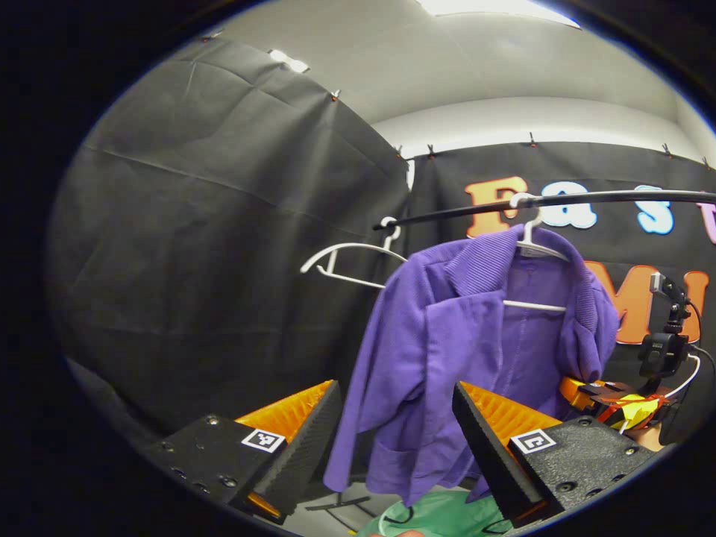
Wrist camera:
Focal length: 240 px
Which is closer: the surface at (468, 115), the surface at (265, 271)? The surface at (265, 271).
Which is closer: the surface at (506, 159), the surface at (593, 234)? The surface at (593, 234).
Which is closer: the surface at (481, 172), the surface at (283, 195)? The surface at (283, 195).
